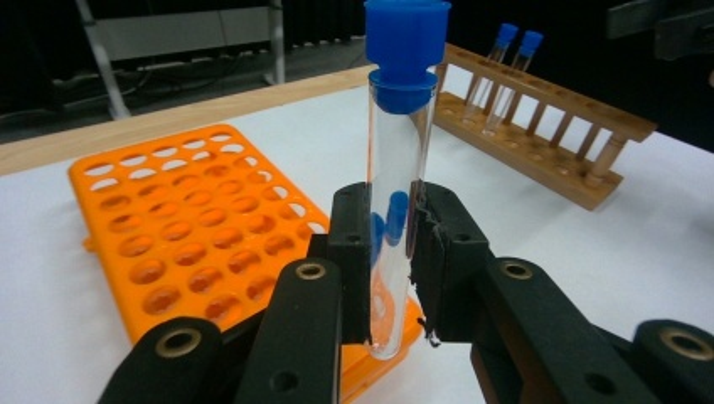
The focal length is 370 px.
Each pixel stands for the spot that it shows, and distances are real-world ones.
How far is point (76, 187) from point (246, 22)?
66.20 inches

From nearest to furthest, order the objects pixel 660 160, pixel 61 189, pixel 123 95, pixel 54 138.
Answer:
pixel 61 189 → pixel 54 138 → pixel 660 160 → pixel 123 95

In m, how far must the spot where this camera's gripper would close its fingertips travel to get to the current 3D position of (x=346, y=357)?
0.088

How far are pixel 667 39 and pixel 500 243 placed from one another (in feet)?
0.578

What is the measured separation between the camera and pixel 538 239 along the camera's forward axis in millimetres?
315

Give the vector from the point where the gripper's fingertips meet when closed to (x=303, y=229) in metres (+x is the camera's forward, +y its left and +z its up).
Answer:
(0.122, 0.044, -0.010)

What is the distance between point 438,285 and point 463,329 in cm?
1.4

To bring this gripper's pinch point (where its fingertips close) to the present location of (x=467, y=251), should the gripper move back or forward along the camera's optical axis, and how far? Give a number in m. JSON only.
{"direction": "back", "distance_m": 0.041}

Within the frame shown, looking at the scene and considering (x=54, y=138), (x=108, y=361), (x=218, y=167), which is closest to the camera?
(x=108, y=361)

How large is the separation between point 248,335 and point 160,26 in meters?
1.791

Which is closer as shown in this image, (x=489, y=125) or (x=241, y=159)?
(x=241, y=159)

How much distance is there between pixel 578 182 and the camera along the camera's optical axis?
0.362 meters

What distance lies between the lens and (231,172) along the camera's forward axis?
0.270m

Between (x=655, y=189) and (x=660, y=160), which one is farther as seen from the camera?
(x=660, y=160)

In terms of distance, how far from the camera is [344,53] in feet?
7.913

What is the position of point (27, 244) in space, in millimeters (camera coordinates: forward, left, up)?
(261, 237, -30)

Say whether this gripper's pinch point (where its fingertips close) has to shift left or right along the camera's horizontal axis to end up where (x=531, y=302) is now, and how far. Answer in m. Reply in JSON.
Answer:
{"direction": "right", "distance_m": 0.020}

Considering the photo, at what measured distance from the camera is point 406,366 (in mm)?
220

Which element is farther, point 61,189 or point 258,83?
point 258,83

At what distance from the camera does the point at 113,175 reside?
0.836 feet

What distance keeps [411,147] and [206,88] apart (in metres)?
2.032

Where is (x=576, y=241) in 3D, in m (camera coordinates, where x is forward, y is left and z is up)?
(0.319, -0.193, -0.034)

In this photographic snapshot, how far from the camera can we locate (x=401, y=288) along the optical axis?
0.095 meters

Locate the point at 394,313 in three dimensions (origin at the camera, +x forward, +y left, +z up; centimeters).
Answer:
(10.0, -1.0, -3.0)

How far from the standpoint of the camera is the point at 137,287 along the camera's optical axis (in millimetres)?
188

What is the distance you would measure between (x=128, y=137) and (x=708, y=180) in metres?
0.661

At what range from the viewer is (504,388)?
0.065 metres
